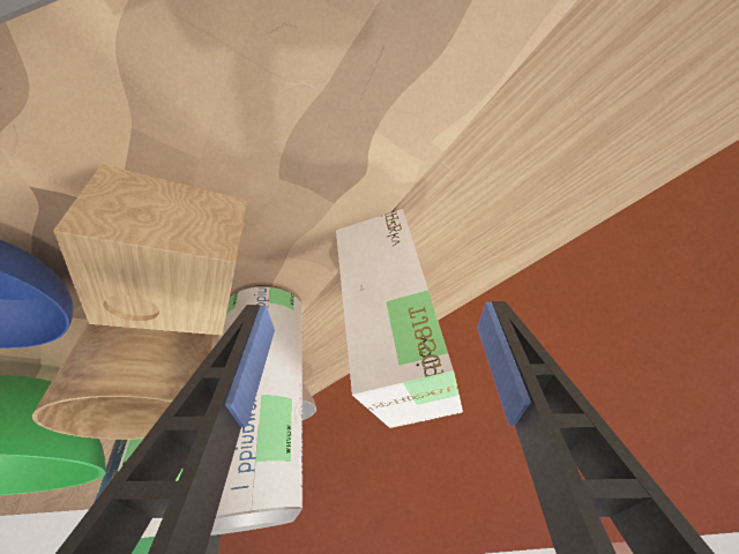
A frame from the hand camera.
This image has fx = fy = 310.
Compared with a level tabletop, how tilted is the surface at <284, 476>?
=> roughly 90°
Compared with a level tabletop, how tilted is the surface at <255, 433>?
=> roughly 90°
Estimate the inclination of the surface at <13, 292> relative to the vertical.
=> roughly 90°
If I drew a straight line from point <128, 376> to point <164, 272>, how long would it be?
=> roughly 8.6 cm
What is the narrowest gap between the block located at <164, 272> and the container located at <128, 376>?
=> roughly 3.3 cm
